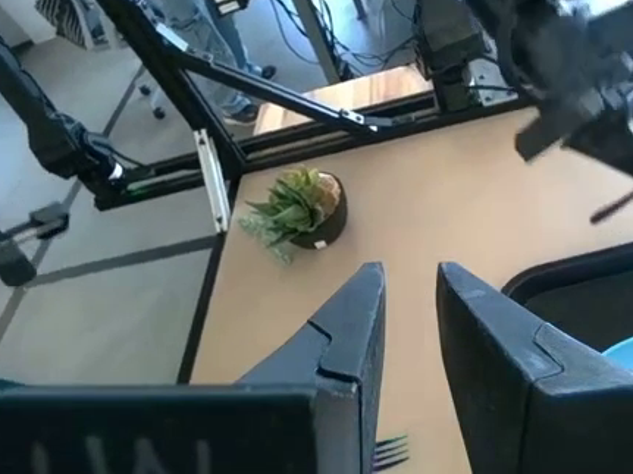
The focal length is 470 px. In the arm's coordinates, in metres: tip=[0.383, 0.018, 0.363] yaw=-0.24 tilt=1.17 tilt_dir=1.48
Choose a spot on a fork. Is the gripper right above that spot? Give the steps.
Fork: pixel (392, 452)
Spot straight below the gripper: below the picture
Offset right in the picture ~ -0.116 m
Offset up in the picture ~ 0.085 m
Picture right, in the arm's axes = (cos(yaw), sin(yaw)) = (cos(-0.24), sin(-0.24)) = (0.971, -0.238)
Picture up, in the arm's axes = (-sin(yaw), cos(yaw)) = (0.238, 0.971)
Move = offset right * picture right + offset up * picture up = -0.116 * (0.971, -0.238) + 0.085 * (0.238, 0.971) = (-0.092, 0.110) m
New position = tip + move = (0.383, 0.018) + (-0.092, 0.110) = (0.291, 0.128) m
Length of the move = sqrt((-0.092)**2 + 0.110**2) = 0.143 m
Lined up (within 0.02 m)? 0.143 >= 0.02, so no
